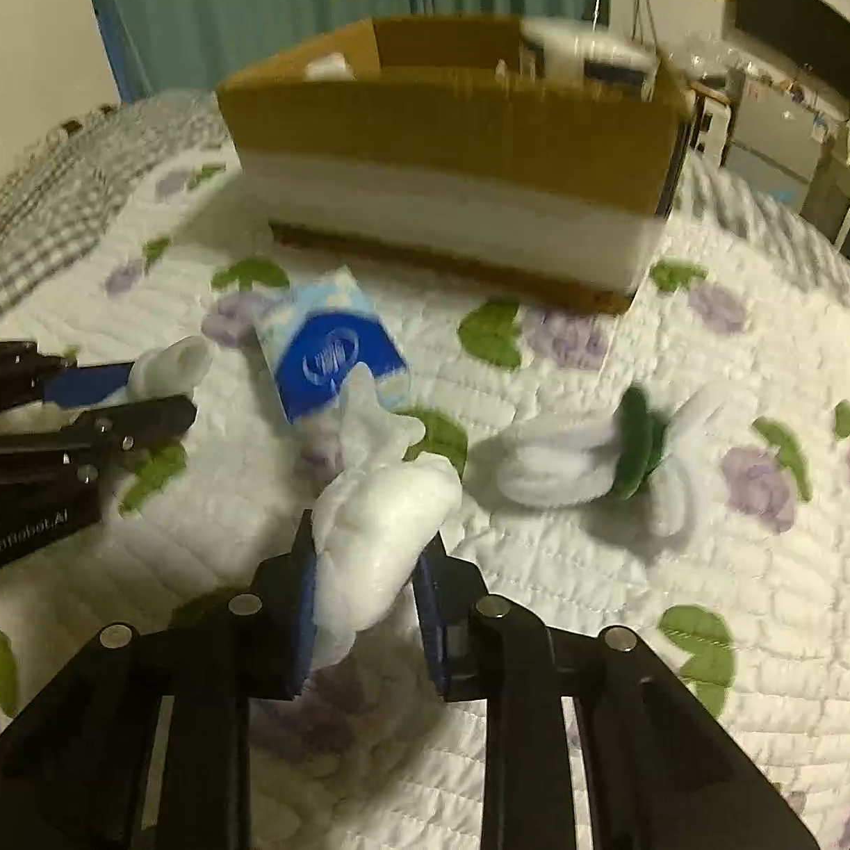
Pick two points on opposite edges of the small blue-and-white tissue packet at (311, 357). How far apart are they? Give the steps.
Actual size ≈ 5.1 cm
Endpoints: (271, 372), (386, 331)
Size in the image = sqrt((386 - 271)^2 + (372 - 331)^2) = 122 px
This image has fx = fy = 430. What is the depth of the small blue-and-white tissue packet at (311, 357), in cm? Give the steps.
Distance = focal length * actual size / size in the image = 430 * 5.1 / 122 = 18.0 cm
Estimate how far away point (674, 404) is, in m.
0.16
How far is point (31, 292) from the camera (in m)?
0.27
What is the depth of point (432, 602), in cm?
8.4
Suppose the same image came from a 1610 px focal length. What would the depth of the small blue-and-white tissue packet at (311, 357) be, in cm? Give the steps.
Distance = focal length * actual size / size in the image = 1610 * 5.1 / 122 = 67.3 cm
